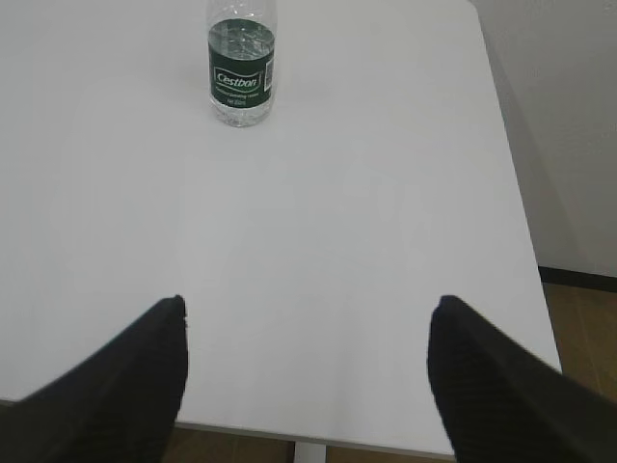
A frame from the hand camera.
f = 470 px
Horizontally, the bottle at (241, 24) is offset from the gripper to the left.
Looking down the gripper's axis, the fingertips are behind the bottle by 32.3 centimeters.
In gripper coordinates, the vertical delta from the gripper's pointing axis to the bottle is 5.3 centimeters up.
